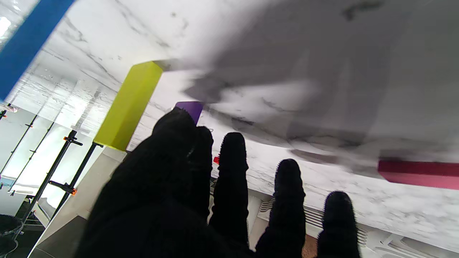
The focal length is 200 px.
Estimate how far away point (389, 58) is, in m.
0.05
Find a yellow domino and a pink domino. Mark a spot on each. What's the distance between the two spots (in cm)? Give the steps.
Yellow domino: pixel (129, 104), depth ≈ 8.6 cm
Pink domino: pixel (419, 174), depth ≈ 9.1 cm
Gap across the image ≈ 13.7 cm
Depth gap = 9.1 − 8.6 = 0.5 cm
Distance = √(gap across the image² + depth gap²) = √(13.7² + 0.5²) = 13.7 cm
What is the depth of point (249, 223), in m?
0.57
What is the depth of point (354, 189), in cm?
18.2
